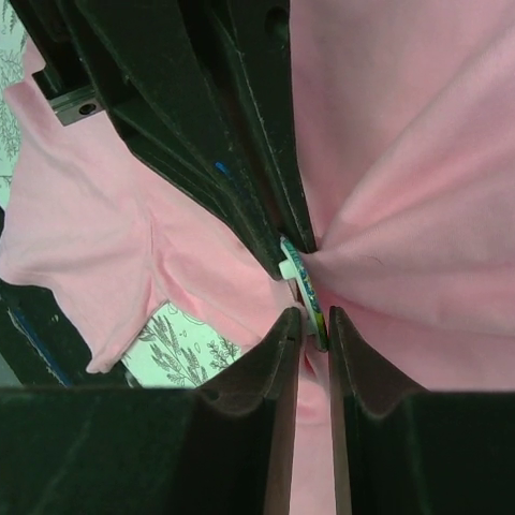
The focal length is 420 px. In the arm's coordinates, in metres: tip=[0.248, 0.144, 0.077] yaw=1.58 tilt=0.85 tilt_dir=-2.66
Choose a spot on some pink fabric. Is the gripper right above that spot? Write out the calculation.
Pink fabric: pixel (480, 145)
Where the gripper would land: (315, 316)
Offset right in the image ≈ 0.046 m
Offset up in the image ≈ 0.062 m
Image right, in the arm's axes = (cos(yaw), sin(yaw)) = (cos(1.58), sin(1.58)) = (-0.009, 1.000)
Image up, in the arm's axes = (-sin(yaw), cos(yaw)) = (-1.000, -0.009)
Move = offset right × image right + offset up × image up = 0.046 × (-0.009, 1.000) + 0.062 × (-1.000, -0.009) = (-0.062, 0.045) m
New position = tip + move = (0.248, 0.144) + (-0.062, 0.045) = (0.186, 0.189) m
Length of the move = √((-0.062)² + 0.045²) = 0.077 m
Lined up (within 0.02 m)? 0.077 ≥ 0.02, so no
